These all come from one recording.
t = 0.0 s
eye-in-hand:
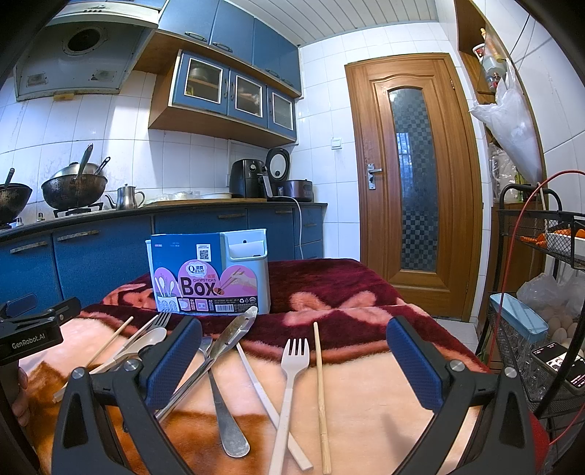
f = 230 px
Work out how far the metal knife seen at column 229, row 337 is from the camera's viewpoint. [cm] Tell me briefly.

Looks like 22.0 centimeters.

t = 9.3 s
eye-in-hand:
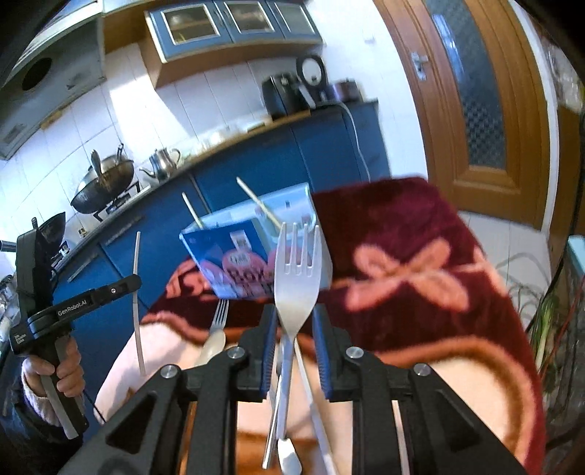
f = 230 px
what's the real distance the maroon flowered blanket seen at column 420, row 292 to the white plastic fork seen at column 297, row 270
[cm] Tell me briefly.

~15.9 centimeters

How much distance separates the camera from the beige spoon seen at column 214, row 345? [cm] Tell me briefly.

Around 24.4 centimeters.

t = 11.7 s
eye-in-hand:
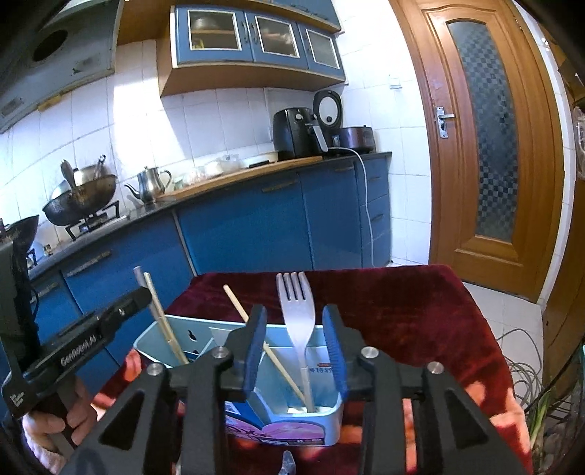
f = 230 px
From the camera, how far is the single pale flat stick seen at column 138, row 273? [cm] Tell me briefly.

Approximately 19.7 centimeters.

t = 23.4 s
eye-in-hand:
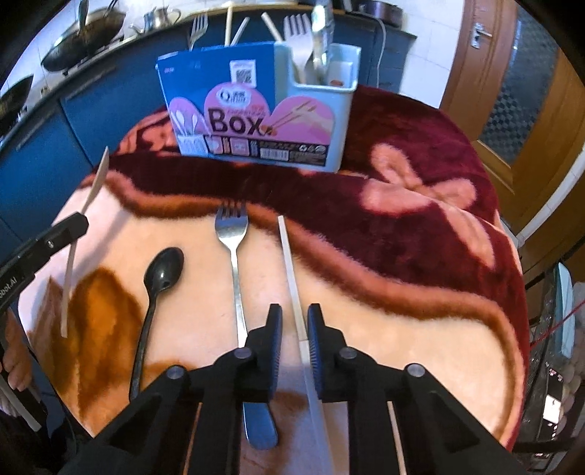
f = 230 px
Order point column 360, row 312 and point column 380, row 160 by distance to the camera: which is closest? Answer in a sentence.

Point column 360, row 312 is nearer the lens.

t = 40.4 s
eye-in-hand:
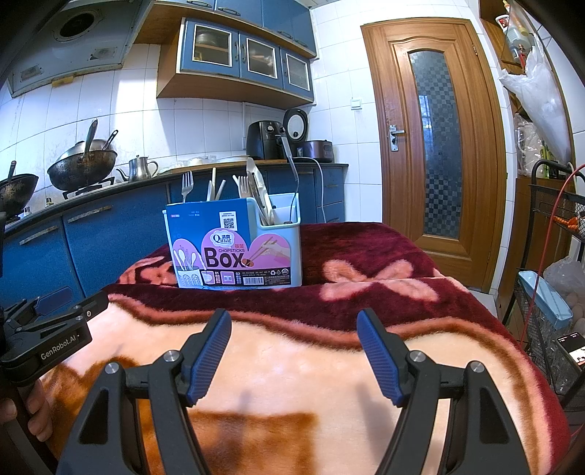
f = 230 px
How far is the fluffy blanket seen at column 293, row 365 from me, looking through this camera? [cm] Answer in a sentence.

That's 15.7 centimeters.

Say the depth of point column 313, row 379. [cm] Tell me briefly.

Maybe 14.2 centimeters.

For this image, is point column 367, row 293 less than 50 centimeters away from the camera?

Yes

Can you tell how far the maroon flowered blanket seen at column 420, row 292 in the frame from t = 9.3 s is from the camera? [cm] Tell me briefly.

Approximately 21.0 centimeters.

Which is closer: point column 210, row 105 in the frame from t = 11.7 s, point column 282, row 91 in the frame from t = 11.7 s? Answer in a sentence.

Point column 210, row 105 in the frame from t = 11.7 s is closer to the camera.

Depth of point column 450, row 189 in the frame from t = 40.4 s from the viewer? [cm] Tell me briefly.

Around 109.7 centimeters.

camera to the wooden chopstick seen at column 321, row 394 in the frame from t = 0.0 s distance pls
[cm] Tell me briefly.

Estimated at 14.3 centimeters.

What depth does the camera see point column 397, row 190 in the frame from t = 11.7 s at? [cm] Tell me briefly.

Close to 128.4 centimeters.

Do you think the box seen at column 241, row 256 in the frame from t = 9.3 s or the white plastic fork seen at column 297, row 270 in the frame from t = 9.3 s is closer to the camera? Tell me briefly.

the white plastic fork

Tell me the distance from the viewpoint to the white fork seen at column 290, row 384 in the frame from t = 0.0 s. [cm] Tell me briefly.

15.8 centimeters or so.

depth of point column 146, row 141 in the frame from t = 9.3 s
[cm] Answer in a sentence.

It's about 87.4 centimeters away.

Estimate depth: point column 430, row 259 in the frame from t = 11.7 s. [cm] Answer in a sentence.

It's 126.7 centimeters away.

